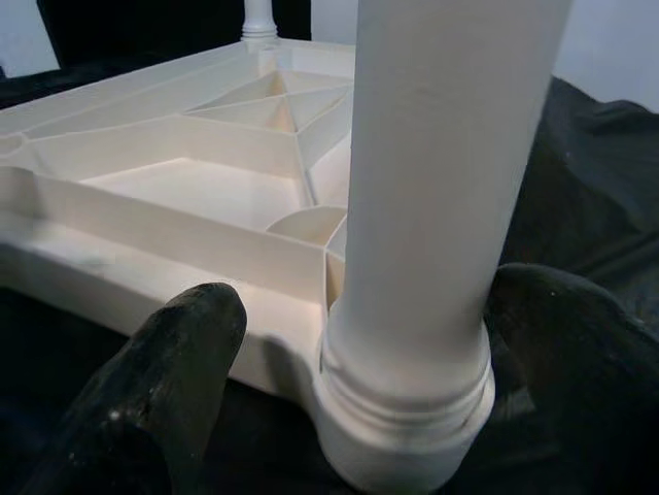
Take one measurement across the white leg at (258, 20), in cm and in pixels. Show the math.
True span ~ 3.4 cm
Edges: (245, 20), (273, 20)
Apparent span = 273 - 245 = 28 px
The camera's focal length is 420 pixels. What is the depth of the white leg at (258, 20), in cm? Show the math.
Distance = focal length * true span / apparent span = 420 * 3.4 / 28 = 51.0 cm
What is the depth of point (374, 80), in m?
0.068
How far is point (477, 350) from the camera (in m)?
0.099
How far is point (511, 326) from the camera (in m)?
0.086
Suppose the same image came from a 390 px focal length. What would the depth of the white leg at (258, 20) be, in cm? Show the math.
Distance = focal length * true span / apparent span = 390 * 3.4 / 28 = 47.4 cm
